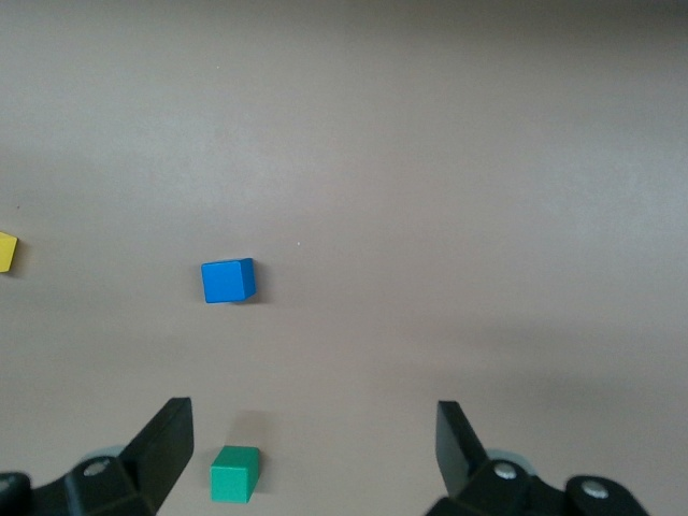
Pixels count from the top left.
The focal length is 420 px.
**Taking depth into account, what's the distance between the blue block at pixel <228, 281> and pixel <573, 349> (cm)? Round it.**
45 centimeters.

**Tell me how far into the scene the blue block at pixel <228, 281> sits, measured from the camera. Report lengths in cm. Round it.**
50 centimeters.

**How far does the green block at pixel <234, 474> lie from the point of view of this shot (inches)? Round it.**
21 inches.

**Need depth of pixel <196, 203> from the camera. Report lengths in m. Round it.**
0.55 meters.

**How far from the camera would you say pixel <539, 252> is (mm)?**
526 millimeters.

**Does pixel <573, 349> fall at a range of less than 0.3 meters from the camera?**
No.

